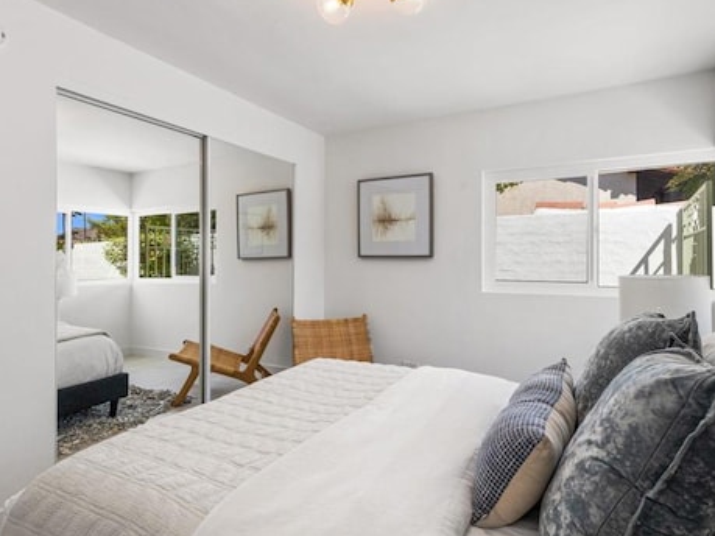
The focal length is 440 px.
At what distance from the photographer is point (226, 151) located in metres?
3.29

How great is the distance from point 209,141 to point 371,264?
1755 millimetres

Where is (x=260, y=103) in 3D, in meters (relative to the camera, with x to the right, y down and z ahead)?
(-0.78, -1.33, 3.50)

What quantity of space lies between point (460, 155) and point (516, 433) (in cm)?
295

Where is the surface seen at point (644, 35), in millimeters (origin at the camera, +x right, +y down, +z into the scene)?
(1593, -1295, 2386)

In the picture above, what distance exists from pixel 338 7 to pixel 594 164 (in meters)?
2.36

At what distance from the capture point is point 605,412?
94 centimetres

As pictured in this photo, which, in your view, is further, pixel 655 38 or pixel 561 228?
pixel 561 228

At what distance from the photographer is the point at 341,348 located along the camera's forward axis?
3.79 m

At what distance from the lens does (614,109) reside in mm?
3089

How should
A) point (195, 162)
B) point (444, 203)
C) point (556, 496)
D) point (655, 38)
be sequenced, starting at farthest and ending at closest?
point (444, 203) → point (195, 162) → point (655, 38) → point (556, 496)

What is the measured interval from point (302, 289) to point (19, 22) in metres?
2.63

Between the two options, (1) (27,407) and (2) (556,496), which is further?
(1) (27,407)

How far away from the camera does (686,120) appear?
288 centimetres

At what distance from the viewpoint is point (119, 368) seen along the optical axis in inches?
102

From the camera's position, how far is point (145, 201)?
2731 millimetres

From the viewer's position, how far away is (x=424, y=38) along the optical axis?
2.44 m

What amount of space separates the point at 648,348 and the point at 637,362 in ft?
0.86

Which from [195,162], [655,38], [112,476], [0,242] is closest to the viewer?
[112,476]

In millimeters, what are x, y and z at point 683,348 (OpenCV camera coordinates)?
(869, 213, 1157)

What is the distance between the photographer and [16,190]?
208cm

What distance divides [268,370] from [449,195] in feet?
7.02
